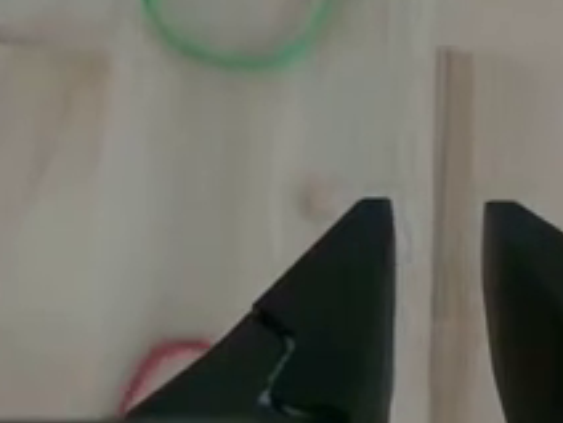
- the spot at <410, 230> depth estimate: 232 millimetres
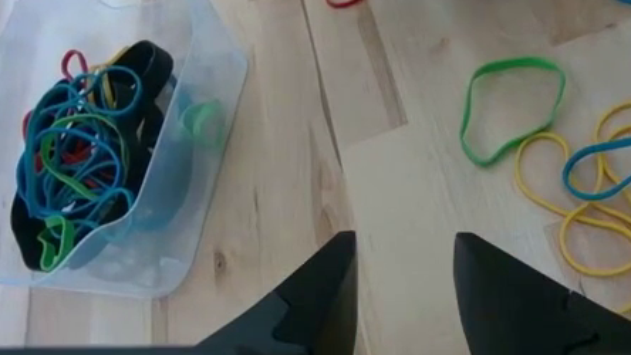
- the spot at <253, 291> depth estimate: 256 millimetres
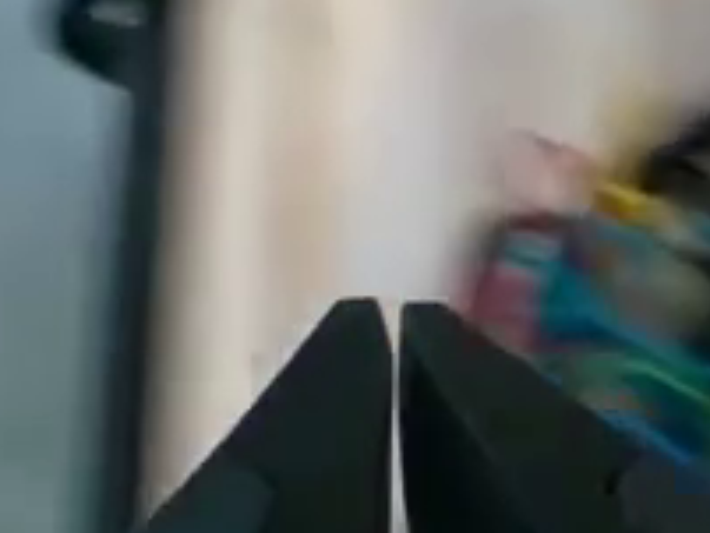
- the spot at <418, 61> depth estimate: 392 millimetres
